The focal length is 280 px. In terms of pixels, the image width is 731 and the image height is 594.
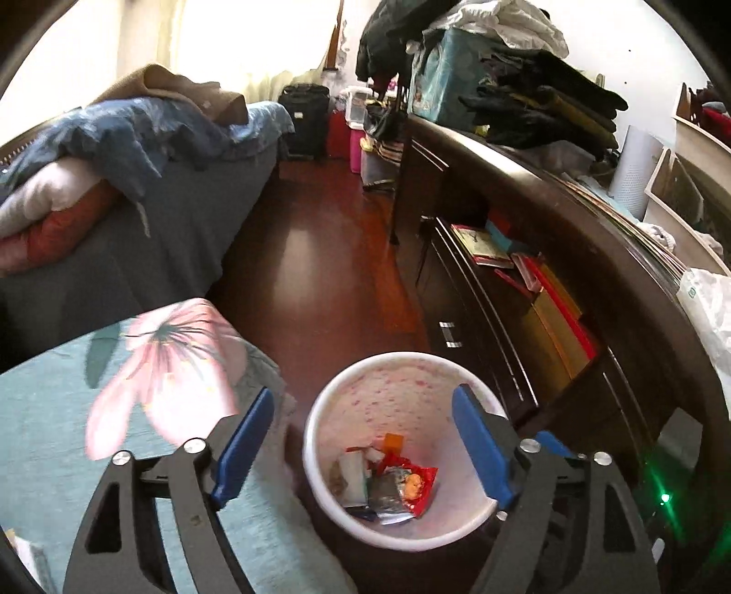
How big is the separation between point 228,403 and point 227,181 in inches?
34.67

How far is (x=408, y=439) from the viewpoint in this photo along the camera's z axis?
46.1 cm

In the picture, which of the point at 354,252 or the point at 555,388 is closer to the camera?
the point at 555,388

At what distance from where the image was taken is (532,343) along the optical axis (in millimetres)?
452

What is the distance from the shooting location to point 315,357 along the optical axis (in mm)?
862

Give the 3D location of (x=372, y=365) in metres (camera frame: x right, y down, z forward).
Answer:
(0.013, 0.058, 0.314)

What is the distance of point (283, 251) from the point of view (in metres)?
1.239

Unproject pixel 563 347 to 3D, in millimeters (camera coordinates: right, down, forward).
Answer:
(392, 66, 435)

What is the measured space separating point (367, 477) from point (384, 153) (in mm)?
1619

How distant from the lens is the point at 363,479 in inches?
15.47

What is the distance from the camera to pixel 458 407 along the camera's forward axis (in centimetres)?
10.6

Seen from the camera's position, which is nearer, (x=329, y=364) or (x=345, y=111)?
(x=329, y=364)

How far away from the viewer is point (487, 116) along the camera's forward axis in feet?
1.430

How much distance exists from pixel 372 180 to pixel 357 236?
705 millimetres

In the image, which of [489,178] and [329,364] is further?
[329,364]

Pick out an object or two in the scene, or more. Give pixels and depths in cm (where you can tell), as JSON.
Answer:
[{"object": "white waste bin", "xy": [389, 535]}, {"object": "dark wooden dresser", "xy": [571, 320], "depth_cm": 36.1}, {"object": "teal floral cloth", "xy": [92, 439]}, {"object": "bed", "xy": [137, 192], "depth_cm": 29.5}]

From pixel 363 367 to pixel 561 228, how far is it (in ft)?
1.065

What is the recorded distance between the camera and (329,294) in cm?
107.0
